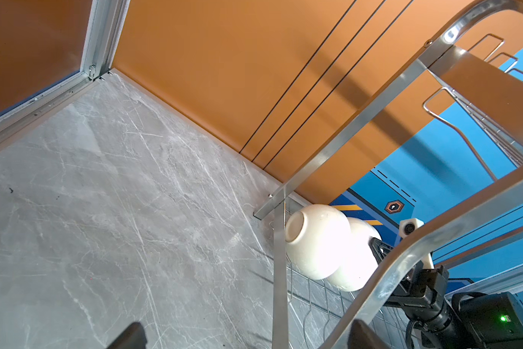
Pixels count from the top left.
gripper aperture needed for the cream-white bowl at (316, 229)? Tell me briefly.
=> Measured across, the cream-white bowl at (316, 229) comes to 9.3cm.
